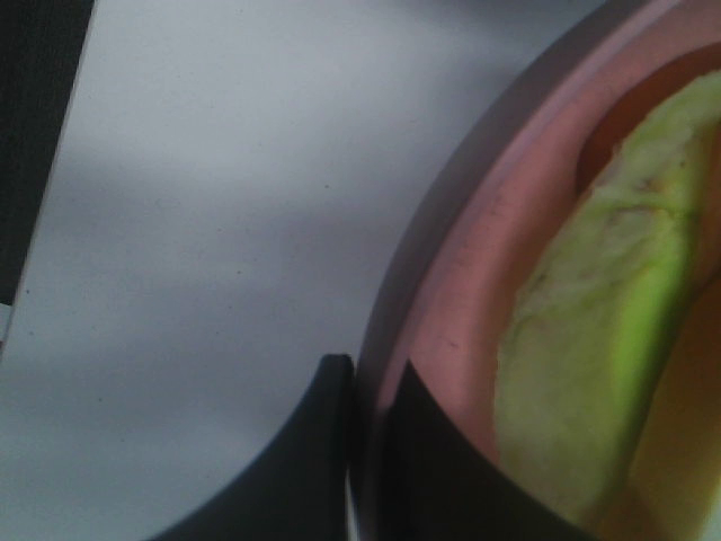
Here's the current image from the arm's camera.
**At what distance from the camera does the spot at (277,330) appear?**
9.4 inches.

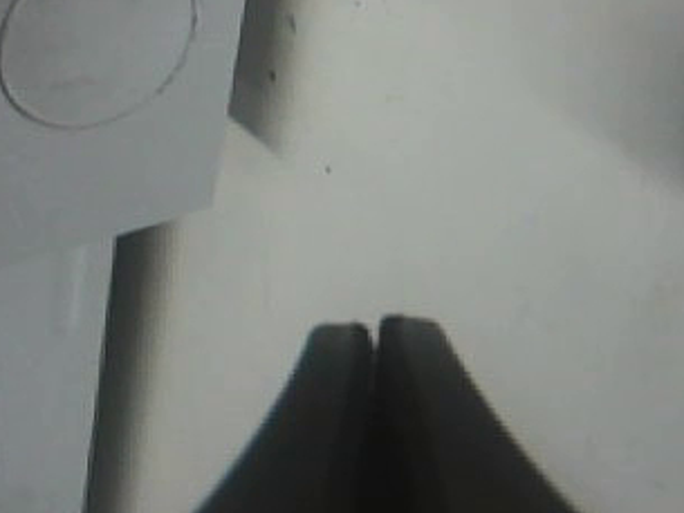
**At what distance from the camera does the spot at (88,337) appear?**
9.1 inches.

